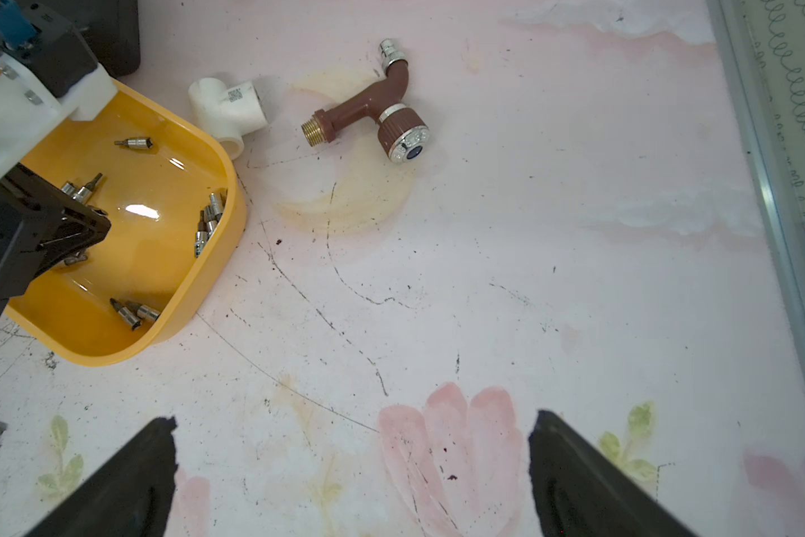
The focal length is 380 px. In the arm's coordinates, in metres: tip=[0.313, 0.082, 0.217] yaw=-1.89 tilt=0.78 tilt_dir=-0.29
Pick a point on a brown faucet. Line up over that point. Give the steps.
Brown faucet: pixel (404, 131)
Spot straight below the gripper: (360, 380)
Gap right in the image ~ 0.036 m
Gap up in the image ~ 0.172 m
Image right, in the arm's axes = (cos(yaw), sin(yaw)) = (cos(-1.89), sin(-1.89)) = (-0.314, -0.949)
Image up, in the arm's axes = (-sin(yaw), cos(yaw)) = (0.949, -0.314)
Move = gap right * image right + gap up * image up = 0.036 * (-0.314, -0.949) + 0.172 * (0.949, -0.314) = (0.152, -0.088) m
New position = tip + move = (0.313, 0.082) + (0.152, -0.088) = (0.465, -0.006) m
Distance to move = sqrt(0.152**2 + (-0.088)**2) = 0.176 m
Lined up before the move (within 0.02 m)? 0.176 >= 0.02, so no
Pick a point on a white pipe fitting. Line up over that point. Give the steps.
White pipe fitting: pixel (227, 110)
Spot straight below the gripper: (360, 380)
Gap right in the image ~ -0.107 m
Gap up in the image ~ 0.194 m
Image right, in the arm's axes = (cos(yaw), sin(yaw)) = (cos(-1.89), sin(-1.89)) = (-0.314, -0.949)
Image up, in the arm's axes = (-sin(yaw), cos(yaw)) = (0.949, -0.314)
Move = gap right * image right + gap up * image up = -0.107 * (-0.314, -0.949) + 0.194 * (0.949, -0.314) = (0.218, 0.041) m
New position = tip + move = (0.313, 0.082) + (0.218, 0.041) = (0.531, 0.123) m
Distance to move = sqrt(0.218**2 + 0.041**2) = 0.222 m
Lined up before the move (within 0.02 m)? 0.222 >= 0.02, so no
